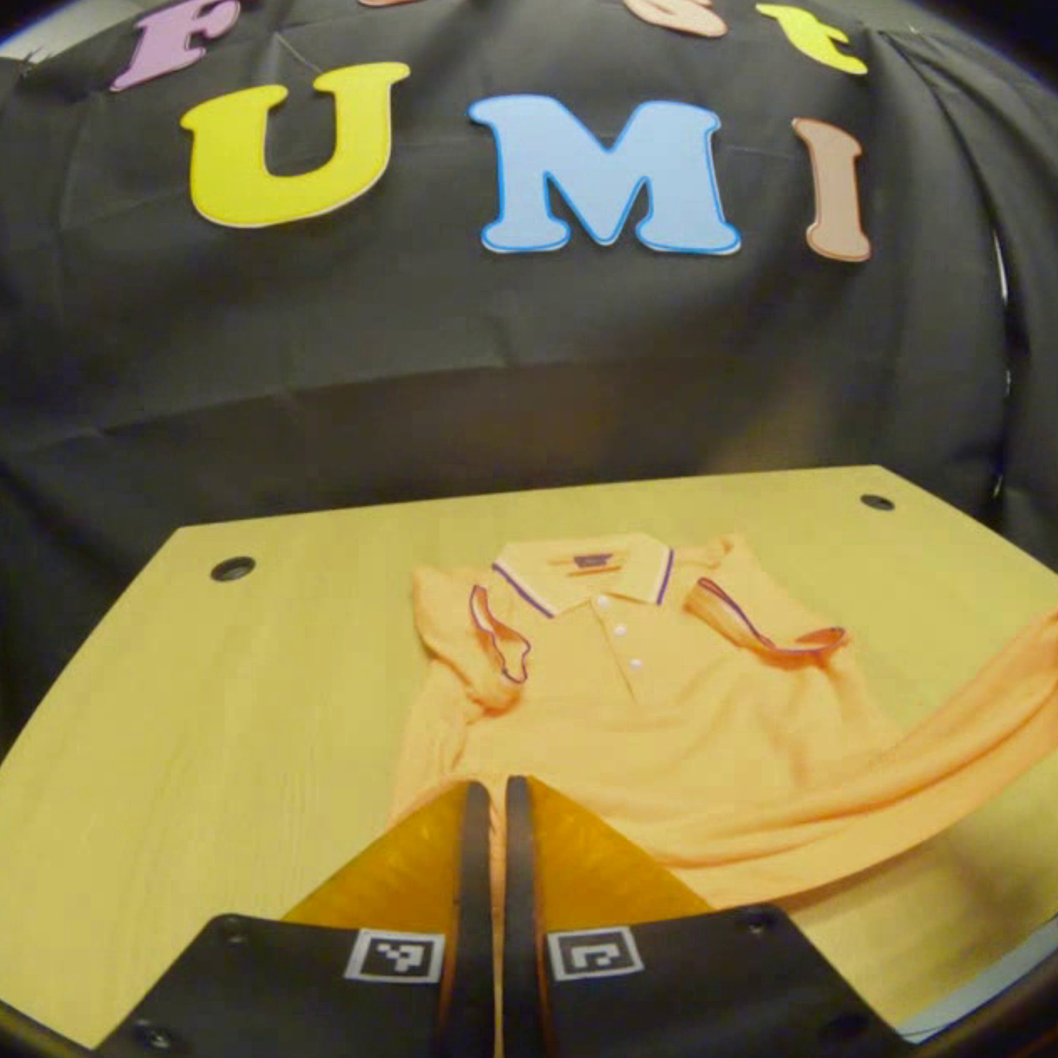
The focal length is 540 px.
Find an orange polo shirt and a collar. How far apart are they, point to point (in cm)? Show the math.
Orange polo shirt: pixel (637, 676), depth ≈ 39.2 cm
Collar: pixel (534, 562), depth ≈ 55.1 cm
Difference across the image ≈ 11.8 cm
Depth difference = 55.1 − 39.2 = 15.9 cm
Total distance = √(difference across the image² + depth difference²) = √(11.8² + 15.9²) = 19.8 cm
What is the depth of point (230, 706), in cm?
38.7
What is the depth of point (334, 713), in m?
0.382
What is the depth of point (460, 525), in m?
0.657
